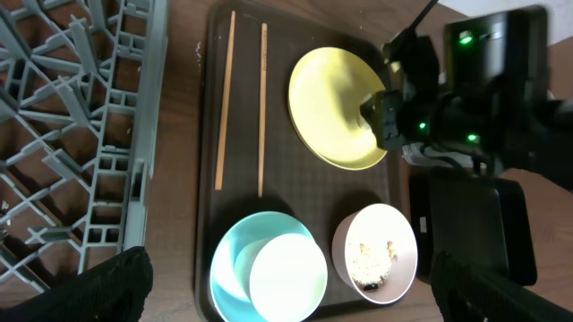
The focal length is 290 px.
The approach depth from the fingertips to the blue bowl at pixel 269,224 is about 17.2 centimetres.
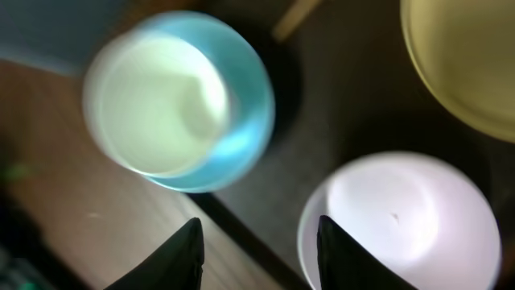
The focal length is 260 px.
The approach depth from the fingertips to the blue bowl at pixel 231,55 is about 10.8 centimetres.
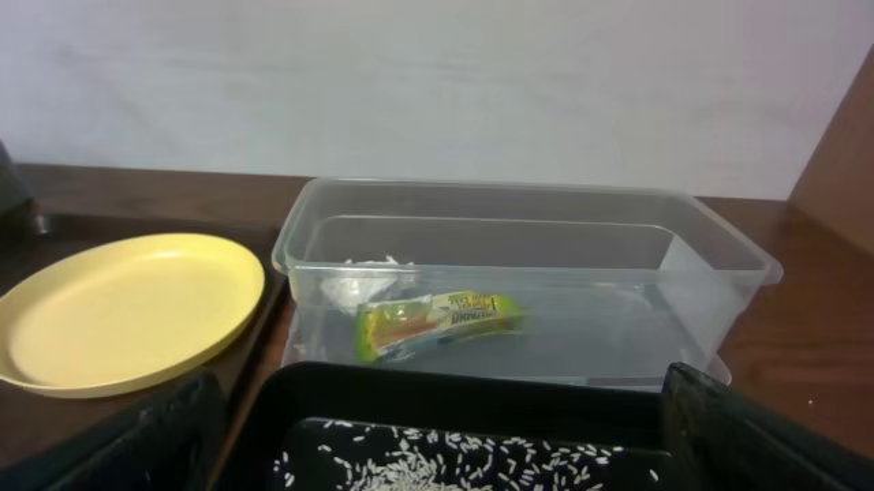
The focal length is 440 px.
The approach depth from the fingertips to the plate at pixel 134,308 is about 22.6 centimetres.
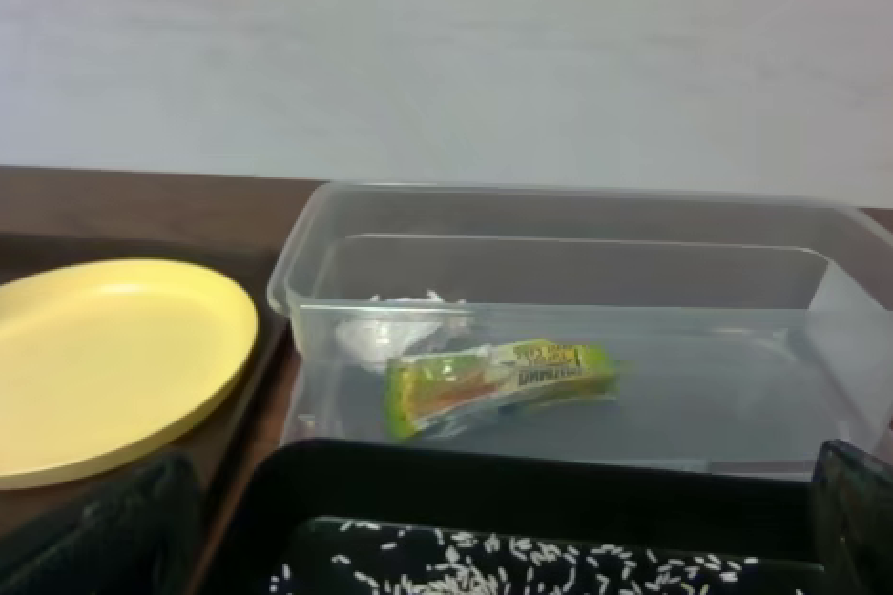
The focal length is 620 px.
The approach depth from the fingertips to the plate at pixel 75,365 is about 22.6 centimetres.
